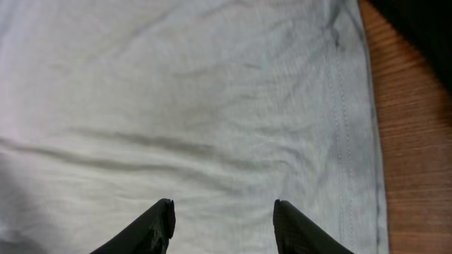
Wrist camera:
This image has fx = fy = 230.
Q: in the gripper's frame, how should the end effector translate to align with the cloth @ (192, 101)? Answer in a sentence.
Translate 1.0 inches to the left and 0.5 inches up.
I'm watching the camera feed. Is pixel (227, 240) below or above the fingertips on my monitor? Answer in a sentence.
In the image, pixel (227, 240) is below the fingertips.
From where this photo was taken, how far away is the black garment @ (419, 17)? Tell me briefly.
About 4.6 inches.
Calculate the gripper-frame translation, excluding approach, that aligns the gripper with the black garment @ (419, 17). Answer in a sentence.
4.0 inches to the right and 2.9 inches up should do it.
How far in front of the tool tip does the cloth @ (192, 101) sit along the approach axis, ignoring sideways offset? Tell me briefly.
Approximately 4.2 inches.
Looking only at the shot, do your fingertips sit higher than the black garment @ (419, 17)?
No.
